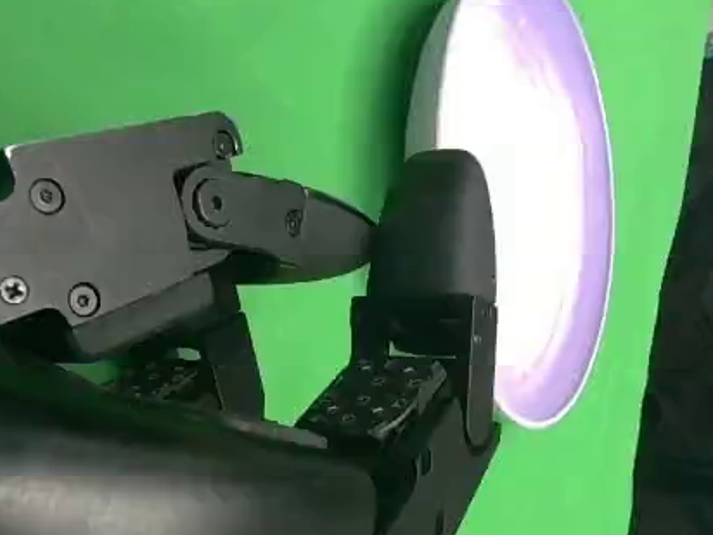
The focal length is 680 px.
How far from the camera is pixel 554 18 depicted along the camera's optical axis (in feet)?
1.052

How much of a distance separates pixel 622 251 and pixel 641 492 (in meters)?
0.650

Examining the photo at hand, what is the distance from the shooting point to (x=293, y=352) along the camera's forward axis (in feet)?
0.716

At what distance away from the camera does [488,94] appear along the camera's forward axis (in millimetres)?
307

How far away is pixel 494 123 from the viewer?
12.28 inches

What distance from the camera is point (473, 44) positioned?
0.295m

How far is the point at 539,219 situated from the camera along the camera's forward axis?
0.342 m

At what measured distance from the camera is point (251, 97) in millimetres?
204

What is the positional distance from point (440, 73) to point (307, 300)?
9.0 cm

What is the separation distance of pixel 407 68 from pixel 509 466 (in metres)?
0.204

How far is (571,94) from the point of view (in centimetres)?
34.9

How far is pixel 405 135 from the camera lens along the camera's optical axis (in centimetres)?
25.6

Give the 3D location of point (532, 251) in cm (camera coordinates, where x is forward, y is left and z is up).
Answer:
(33.8, -8.8, 0.8)

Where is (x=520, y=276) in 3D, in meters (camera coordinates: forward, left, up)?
(0.329, -0.080, -0.004)

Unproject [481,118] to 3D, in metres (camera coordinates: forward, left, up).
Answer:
(0.304, -0.056, 0.066)
